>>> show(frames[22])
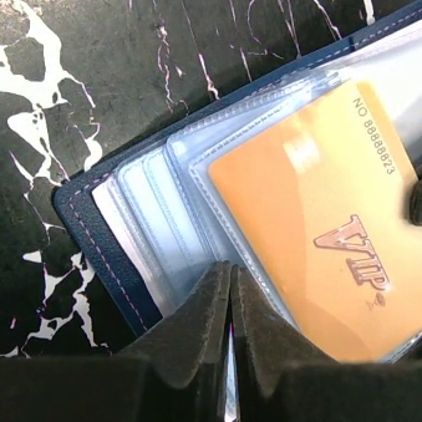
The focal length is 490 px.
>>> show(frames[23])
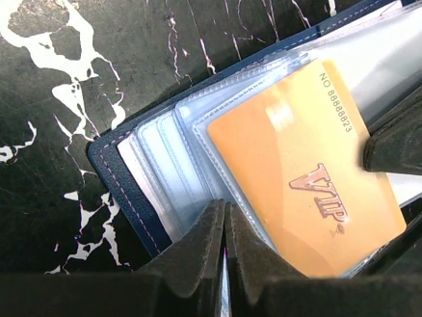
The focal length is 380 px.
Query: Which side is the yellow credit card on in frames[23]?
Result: Right.
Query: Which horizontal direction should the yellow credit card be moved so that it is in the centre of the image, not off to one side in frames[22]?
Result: Left.
